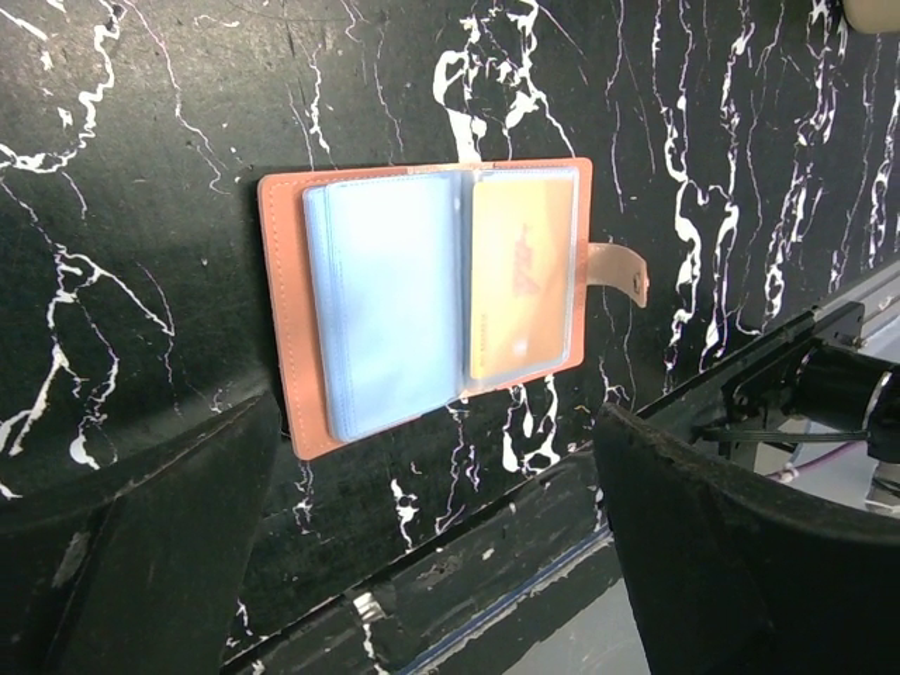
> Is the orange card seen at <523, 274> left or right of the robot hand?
right
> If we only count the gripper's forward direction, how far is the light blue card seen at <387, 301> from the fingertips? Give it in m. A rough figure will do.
0.06m
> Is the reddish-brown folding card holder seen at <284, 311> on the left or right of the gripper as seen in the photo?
left
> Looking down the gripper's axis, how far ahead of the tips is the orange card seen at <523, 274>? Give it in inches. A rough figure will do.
4in
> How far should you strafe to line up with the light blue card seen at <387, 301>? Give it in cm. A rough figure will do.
left 2cm
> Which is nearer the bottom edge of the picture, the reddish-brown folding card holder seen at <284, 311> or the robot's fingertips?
the robot's fingertips
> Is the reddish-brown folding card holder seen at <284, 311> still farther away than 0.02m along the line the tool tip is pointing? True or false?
true
